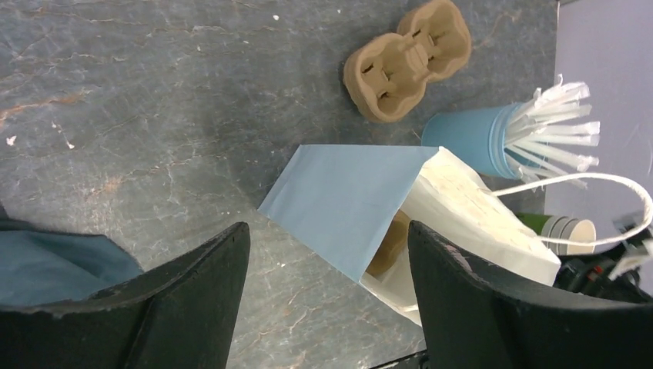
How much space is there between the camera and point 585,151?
2.338 feet

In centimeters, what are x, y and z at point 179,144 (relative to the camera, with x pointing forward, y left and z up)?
(40.4, 18.6, 5.1)

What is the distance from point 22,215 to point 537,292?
17.98 inches

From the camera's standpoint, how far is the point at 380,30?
1.698 feet

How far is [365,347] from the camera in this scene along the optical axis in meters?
0.56

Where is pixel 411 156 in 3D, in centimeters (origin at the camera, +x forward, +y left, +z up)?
(25.1, -6.0, 2.2)

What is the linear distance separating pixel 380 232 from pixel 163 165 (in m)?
0.30

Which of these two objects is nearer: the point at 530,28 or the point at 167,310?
the point at 167,310

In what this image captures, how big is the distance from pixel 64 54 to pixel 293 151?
273mm

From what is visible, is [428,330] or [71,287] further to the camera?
[71,287]

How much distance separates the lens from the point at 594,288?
375mm

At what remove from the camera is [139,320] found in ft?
0.21

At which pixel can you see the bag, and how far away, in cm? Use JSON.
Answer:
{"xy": [362, 207], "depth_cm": 26.5}

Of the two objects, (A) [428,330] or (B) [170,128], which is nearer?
(A) [428,330]

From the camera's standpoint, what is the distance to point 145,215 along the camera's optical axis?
395mm

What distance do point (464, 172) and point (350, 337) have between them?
1.299 ft

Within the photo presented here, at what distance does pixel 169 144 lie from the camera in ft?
1.31

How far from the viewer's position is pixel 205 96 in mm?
413
